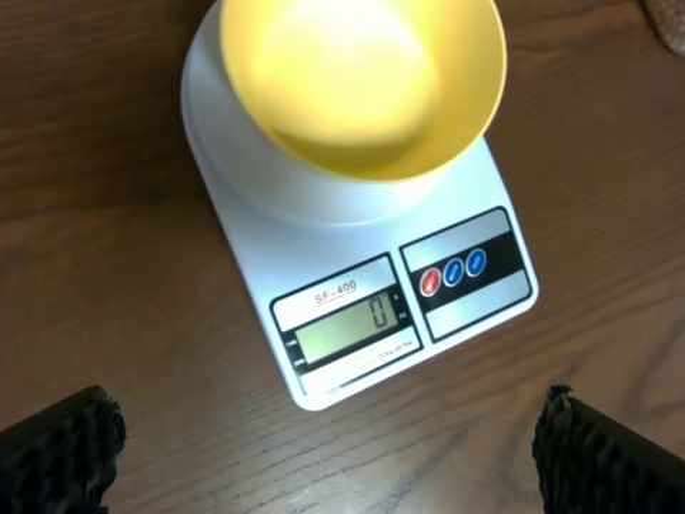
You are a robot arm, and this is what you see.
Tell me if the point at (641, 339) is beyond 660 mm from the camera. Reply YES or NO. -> NO.
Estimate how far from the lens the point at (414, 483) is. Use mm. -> The point at (414, 483) sits about 254 mm away.
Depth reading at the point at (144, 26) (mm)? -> The depth is 250 mm.
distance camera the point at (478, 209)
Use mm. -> The point at (478, 209) sits about 256 mm away.
